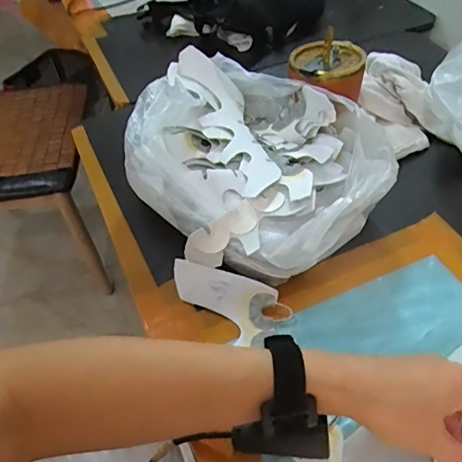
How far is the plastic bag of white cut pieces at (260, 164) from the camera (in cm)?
51.1
